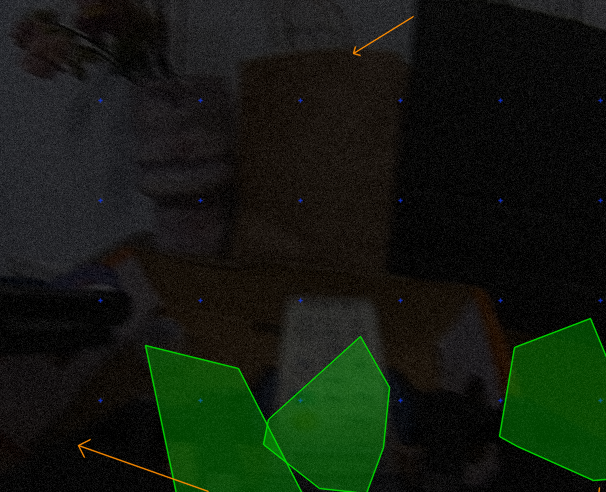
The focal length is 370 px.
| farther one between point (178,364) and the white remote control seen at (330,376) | Point (178,364) |
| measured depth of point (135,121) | 40 cm |
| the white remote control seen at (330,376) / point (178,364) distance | 20 cm |
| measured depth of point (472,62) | 27 cm |
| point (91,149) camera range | 61 cm |
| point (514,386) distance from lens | 16 cm |
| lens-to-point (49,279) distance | 82 cm |
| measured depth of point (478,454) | 15 cm |
